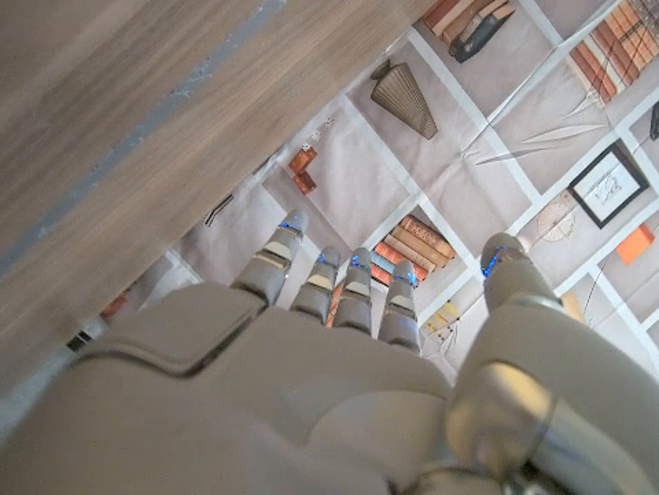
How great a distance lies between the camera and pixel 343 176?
517 millimetres

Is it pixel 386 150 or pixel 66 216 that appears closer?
pixel 66 216

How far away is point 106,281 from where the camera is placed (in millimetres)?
466

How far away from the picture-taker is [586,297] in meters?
0.497

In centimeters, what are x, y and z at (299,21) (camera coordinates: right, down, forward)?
(-2.5, -19.0, 29.1)

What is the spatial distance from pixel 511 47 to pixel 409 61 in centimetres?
16.8

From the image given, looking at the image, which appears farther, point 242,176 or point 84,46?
point 242,176

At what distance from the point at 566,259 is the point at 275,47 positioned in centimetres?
54.4

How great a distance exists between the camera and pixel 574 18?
45.9 centimetres

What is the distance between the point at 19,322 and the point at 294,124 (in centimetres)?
39.4

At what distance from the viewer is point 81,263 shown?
377 mm

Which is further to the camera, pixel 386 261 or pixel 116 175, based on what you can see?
pixel 386 261

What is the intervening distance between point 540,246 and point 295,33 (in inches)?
19.05

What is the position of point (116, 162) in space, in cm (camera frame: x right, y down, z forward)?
(-17.3, -6.4, 28.1)

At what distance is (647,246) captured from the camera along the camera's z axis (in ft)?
1.557

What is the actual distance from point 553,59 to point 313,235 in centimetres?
48.0

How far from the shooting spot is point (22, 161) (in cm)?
22.0

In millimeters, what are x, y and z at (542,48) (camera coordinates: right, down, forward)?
(350, -300, 467)

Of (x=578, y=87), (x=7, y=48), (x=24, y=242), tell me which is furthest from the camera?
(x=578, y=87)

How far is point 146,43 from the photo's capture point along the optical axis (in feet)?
0.687

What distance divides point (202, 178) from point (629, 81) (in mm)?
679

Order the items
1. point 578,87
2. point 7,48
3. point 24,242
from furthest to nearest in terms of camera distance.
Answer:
point 578,87, point 24,242, point 7,48

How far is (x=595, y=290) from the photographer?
494 millimetres
